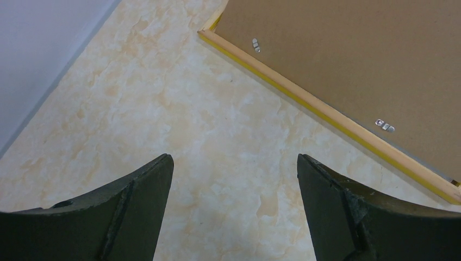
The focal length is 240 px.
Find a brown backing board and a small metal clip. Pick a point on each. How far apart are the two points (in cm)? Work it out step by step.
Brown backing board: pixel (368, 53), depth ≈ 29.7 cm
Small metal clip: pixel (386, 127), depth ≈ 31.5 cm
Gap across the image ≈ 10.1 cm
Depth gap = 31.5 - 29.7 = 1.8 cm
Straight-line distance = √(gap across the image² + depth gap²) = √(10.1² + 1.8²) = 10.3 cm
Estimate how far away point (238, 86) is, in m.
0.379
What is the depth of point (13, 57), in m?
0.407
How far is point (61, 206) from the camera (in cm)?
7.3
